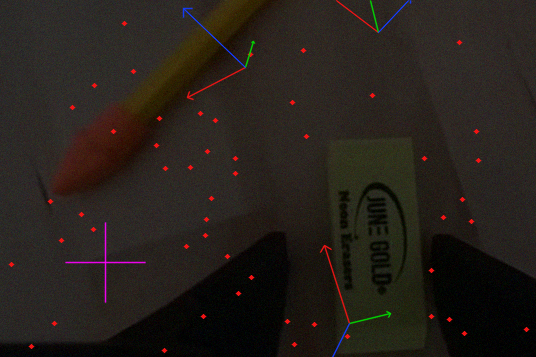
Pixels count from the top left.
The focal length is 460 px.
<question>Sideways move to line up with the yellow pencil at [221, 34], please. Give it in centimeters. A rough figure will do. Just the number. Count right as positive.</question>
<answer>-3</answer>
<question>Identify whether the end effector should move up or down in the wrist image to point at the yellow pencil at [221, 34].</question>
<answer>up</answer>
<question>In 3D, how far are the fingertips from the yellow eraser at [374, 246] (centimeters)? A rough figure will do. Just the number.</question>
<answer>1</answer>
